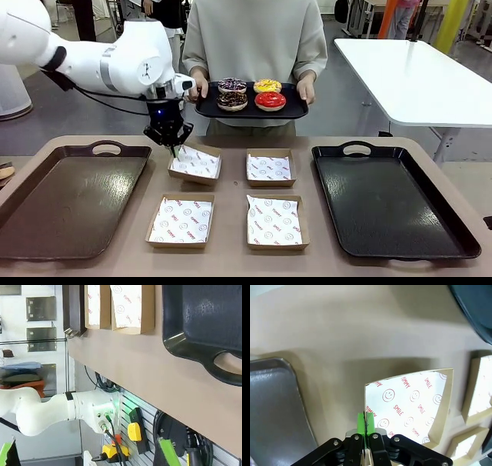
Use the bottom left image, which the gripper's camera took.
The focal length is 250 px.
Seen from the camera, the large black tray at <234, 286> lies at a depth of 10.4 inches.
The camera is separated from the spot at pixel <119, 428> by 37.5 inches.
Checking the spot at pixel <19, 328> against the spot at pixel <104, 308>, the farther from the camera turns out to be the spot at pixel <19, 328>.
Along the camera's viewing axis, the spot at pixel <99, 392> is 40.4 inches out.
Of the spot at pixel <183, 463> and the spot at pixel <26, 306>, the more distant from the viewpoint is the spot at pixel <26, 306>.
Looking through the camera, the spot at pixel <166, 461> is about 4.4 inches away.
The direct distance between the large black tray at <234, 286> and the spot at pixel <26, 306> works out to 163.7 inches.
